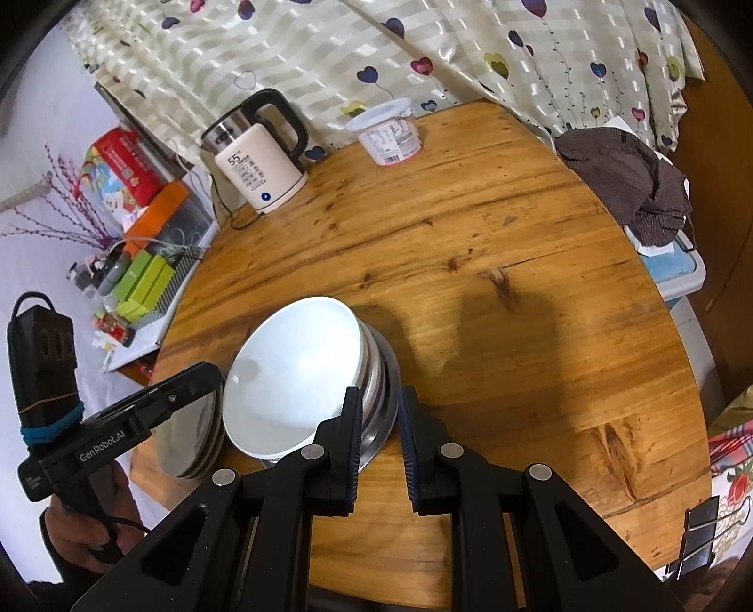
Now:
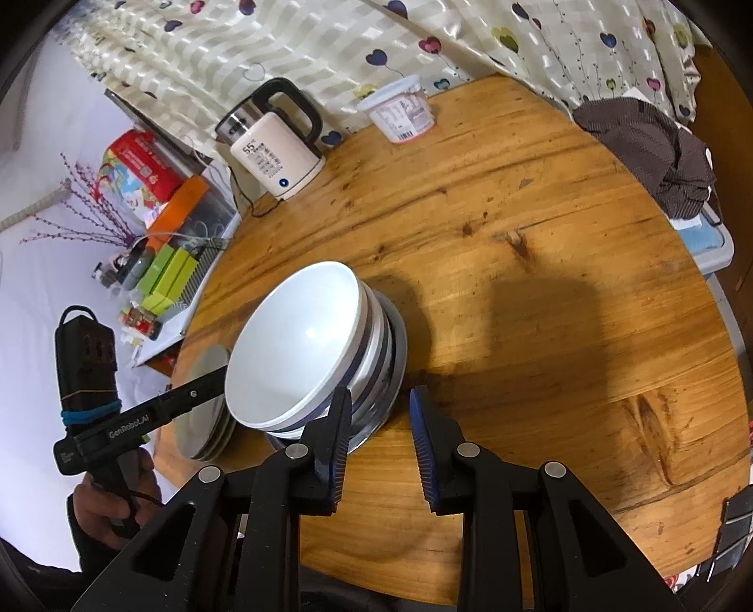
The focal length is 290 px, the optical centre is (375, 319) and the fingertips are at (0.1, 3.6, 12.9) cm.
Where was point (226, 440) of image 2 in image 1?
[213, 459]
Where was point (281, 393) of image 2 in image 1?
[279, 426]
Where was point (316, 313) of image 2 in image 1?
[313, 348]
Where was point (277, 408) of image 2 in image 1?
[276, 442]
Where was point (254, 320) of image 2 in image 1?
[249, 348]
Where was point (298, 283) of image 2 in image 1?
[293, 315]
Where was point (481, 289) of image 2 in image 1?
[465, 325]
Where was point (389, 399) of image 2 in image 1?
[385, 428]
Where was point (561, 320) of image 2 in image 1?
[539, 357]
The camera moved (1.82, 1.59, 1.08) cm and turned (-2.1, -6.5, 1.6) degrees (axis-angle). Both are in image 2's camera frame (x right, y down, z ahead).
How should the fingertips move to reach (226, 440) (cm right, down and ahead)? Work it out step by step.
Match in image 1: (213, 459)
Lens distortion: too large to triangulate
Depth by eye ~ 25.3 cm
Right of the camera ~ -15.5 cm
Down from the camera ~ 12.5 cm
From the fingertips = (right, down, depth) - fingertips = (-15.5, 12.5, 25.3) - (0.1, 3.6, 12.9) = (-15.6, 8.9, 12.4) cm
Between the fingers? no
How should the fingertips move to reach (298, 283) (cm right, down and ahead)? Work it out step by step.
Match in image 1: (293, 315)
Lens distortion: small
Corrected for the turn = (293, 315) rotated by (2.1, 6.5, -1.6) degrees = (327, 306)
Parallax in x = 327 - 298 = 29 px
Pixels from centre = 327 - 375 = -48 px
Depth = (focal length * move right - pixels from centre * move ahead) / parallax = (290 * 1.82 - (-48) * 1.08) / 29 = (527.8 - (-51.84)) / 29 = 579.64 / 29 = 20.0 cm
Right of the camera ~ -5.5 cm
Down from the camera ~ -2.6 cm
From the fingertips = (right, down, depth) - fingertips = (-5.5, -2.6, 20.0) - (0.1, 3.6, 12.9) = (-5.6, -6.2, 7.1) cm
Between the fingers? no
